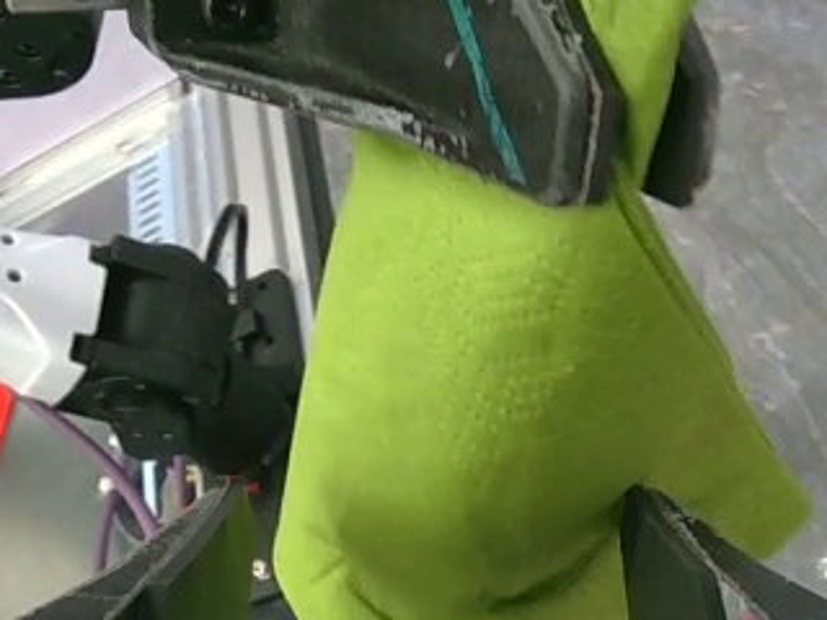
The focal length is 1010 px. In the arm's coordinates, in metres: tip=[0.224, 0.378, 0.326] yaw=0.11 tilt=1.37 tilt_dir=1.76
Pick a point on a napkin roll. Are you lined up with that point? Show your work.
Napkin roll: at (507, 373)
Spot straight below the gripper: (437, 515)
Offset right in the picture ~ 0.021 m
Offset up in the picture ~ 0.008 m
Picture right, in the arm's axes = (cos(yaw), sin(yaw)) = (cos(0.11), sin(0.11)) = (0.994, 0.110)
Picture up, in the arm's axes = (-sin(yaw), cos(yaw)) = (-0.110, 0.994)
Move = offset right * picture right + offset up * picture up = 0.021 * (0.994, 0.110) + 0.008 * (-0.110, 0.994) = (0.020, 0.010) m
Target = tip + move = (0.224, 0.378) + (0.020, 0.010) = (0.244, 0.388) m
Distance to move = sqrt(0.020**2 + 0.010**2) = 0.022 m
Lined up (within 0.02 m)? 0.022 >= 0.02, so no
